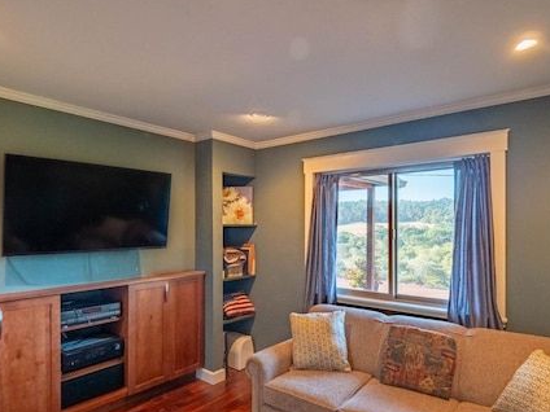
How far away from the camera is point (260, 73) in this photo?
7.71 ft

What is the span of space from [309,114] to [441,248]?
158cm

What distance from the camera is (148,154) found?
3.61 m

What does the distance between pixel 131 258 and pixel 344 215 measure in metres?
2.08

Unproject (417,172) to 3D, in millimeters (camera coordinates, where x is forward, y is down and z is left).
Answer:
(3136, -277, -1249)

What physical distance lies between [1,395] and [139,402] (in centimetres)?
108

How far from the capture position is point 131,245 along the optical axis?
3262 mm

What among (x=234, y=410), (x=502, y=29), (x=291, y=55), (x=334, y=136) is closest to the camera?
(x=502, y=29)

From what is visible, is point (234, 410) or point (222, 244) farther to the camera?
point (222, 244)

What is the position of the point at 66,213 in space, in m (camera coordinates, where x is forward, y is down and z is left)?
(2.86, 0.07, 1.57)

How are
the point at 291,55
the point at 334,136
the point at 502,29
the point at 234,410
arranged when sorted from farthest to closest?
the point at 334,136
the point at 234,410
the point at 291,55
the point at 502,29

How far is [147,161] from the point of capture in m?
3.59

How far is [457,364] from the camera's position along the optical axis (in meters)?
2.26

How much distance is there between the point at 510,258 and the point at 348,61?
1.79 meters

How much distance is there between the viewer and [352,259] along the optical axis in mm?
3519

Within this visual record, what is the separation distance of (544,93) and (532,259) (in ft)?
3.73

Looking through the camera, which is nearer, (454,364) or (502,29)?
(502,29)

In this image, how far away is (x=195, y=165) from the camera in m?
3.94

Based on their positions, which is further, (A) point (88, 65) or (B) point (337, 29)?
(A) point (88, 65)

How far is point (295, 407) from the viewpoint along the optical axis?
7.40 feet

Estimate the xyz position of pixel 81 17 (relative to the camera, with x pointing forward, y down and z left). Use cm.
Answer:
(181, -85, 88)

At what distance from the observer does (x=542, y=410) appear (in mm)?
1706

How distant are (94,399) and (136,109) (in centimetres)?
238
